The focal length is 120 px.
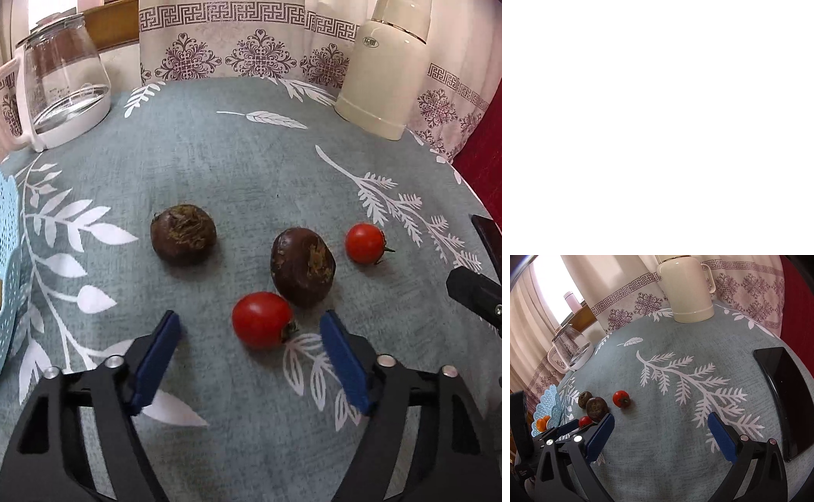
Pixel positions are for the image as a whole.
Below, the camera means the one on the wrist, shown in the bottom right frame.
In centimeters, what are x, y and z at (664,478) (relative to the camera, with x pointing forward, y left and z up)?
(9.1, -0.4, -10.3)

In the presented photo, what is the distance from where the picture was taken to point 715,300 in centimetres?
34.0

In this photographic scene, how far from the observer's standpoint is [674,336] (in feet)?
0.81

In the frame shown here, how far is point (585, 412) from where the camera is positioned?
0.687 feet

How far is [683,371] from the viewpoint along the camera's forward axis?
0.18 m

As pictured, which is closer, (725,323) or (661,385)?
(661,385)

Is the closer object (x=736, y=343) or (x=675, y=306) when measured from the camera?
(x=736, y=343)

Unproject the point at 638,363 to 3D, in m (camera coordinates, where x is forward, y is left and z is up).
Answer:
(0.233, 0.046, 0.035)

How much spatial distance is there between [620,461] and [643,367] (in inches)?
6.46

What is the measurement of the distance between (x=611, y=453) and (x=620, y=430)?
0.124 ft

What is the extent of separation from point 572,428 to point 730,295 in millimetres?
699

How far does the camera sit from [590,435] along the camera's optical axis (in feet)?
0.23

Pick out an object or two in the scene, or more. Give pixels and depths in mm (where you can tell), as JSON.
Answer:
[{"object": "small tomato", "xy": [621, 398], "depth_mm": 163}, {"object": "black phone", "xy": [785, 395]}, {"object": "brown fruits", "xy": [597, 409], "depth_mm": 169}]

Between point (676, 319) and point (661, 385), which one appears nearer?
point (661, 385)

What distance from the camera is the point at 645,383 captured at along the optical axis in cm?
18.9

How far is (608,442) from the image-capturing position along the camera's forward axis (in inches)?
5.65

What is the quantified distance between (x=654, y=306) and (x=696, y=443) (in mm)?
536

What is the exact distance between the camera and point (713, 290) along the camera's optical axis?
24.9 centimetres
